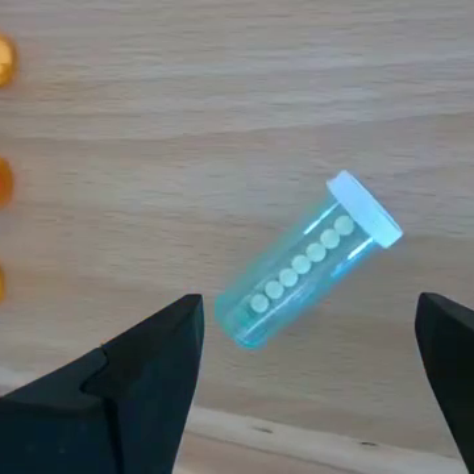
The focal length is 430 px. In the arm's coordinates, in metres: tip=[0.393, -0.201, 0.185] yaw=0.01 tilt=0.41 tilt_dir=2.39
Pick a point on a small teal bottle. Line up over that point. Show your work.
Small teal bottle: at (348, 229)
Going straight down, the gripper lands at: (337, 284)
Error right in the image ≈ 0.004 m
Error up in the image ≈ 0.019 m
Image right, in the arm's axes = (cos(yaw), sin(yaw)) = (cos(0.01), sin(0.01)) = (1.000, 0.010)
Image up, in the arm's axes = (-sin(yaw), cos(yaw)) = (-0.010, 1.000)
Move = error right * image right + error up * image up = 0.004 * (1.000, 0.010) + 0.019 * (-0.010, 1.000) = (0.004, 0.019) m
New position = tip + move = (0.393, -0.201) + (0.004, 0.019) = (0.397, -0.182) m
Distance to move = sqrt(0.004^2 + 0.019^2) = 0.019 m
Lined up before moving (within 0.02 m)? 0.019 < 0.02, so yes
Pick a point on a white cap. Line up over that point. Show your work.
White cap: at (368, 212)
Going straight down, the gripper lands at: (337, 284)
Error right in the image ≈ 0.010 m
Error up in the image ≈ 0.025 m
Image right, in the arm's axes = (cos(yaw), sin(yaw)) = (cos(0.01), sin(0.01)) = (1.000, 0.010)
Image up, in the arm's axes = (-sin(yaw), cos(yaw)) = (-0.010, 1.000)
Move = error right * image right + error up * image up = 0.010 * (1.000, 0.010) + 0.025 * (-0.010, 1.000) = (0.010, 0.025) m
New position = tip + move = (0.393, -0.201) + (0.010, 0.025) = (0.403, -0.176) m
Distance to move = sqrt(0.010^2 + 0.025^2) = 0.027 m
Lined up before moving (within 0.02 m)? 0.027 >= 0.02, so no
